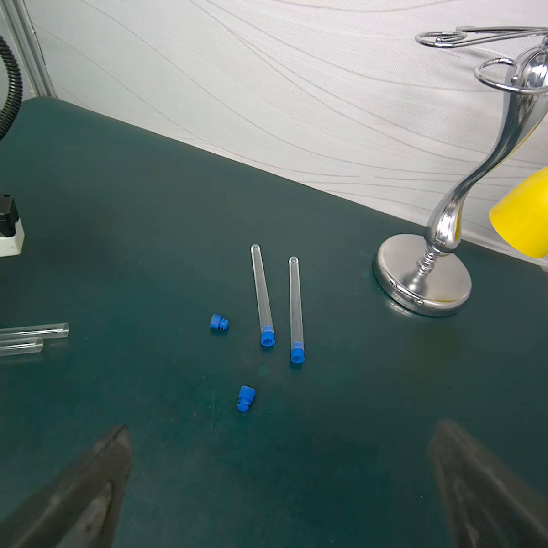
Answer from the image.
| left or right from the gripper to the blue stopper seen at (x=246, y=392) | left |
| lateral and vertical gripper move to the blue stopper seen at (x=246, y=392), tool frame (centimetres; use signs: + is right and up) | (-3.7, -16.8) |
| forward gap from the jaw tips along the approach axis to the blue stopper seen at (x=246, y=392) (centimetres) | 17.3 |
